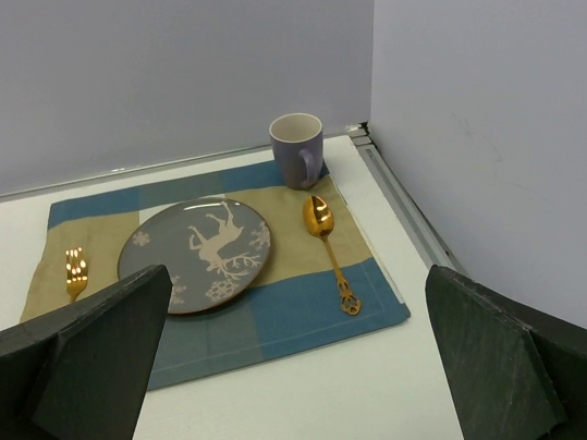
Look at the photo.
How far are the plate near (197,253) and point (133,68) from each other (centimeters)?
32.4 cm
How far are point (473,71) and point (389,390) from each other (centimeters)?
36.4 cm
How far are point (577,160) and point (504,76) from each other (centimeters)?
11.9 cm
How far are point (384,62) and point (369,219) from each other (centimeters)?
27.8 cm
Check whether the distance from the camera to the plate near (197,253) is below 100 cm. (Y/N)
Y
Point (504,76) further away than point (384,62)? (Y/N)
N
